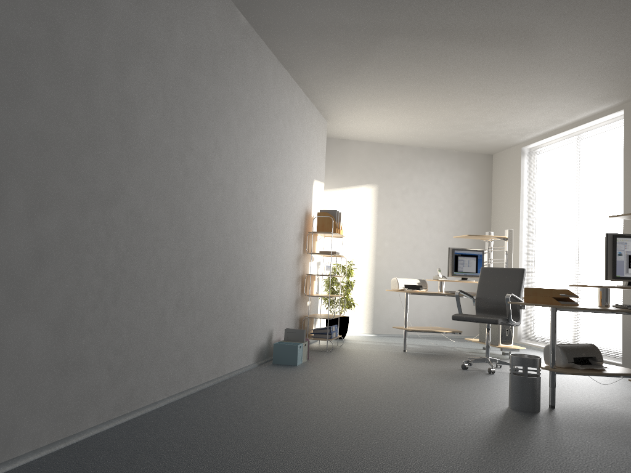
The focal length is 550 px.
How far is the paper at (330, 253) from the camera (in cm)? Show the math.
Endpoints: (318, 252), (339, 253)
Real size ≈ 26.0 cm
Size in pixels = sqrt((339 - 318)^2 + (253 - 252)^2) = 21 px
Distance from the camera = focal length * real size / size in pixels = 550 * 26.0 / 21 = 681.0 cm
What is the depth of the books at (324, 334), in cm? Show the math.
Endpoints: (311, 333), (338, 335)
Real size ≈ 32.0 cm
Size in pixels = sqrt((338 - 311)^2 + (335 - 333)^2) = 27 px
Distance from the camera = focal length * real size / size in pixels = 550 * 32.0 / 27 = 651.9 cm
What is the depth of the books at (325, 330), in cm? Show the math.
Endpoints: (312, 335), (338, 330)
Real size ≈ 31.9 cm
Size in pixels = sqrt((338 - 312)^2 + (335 - 330)^2) = 26 px
Distance from the camera = focal length * real size / size in pixels = 550 * 31.9 / 26 = 674.8 cm
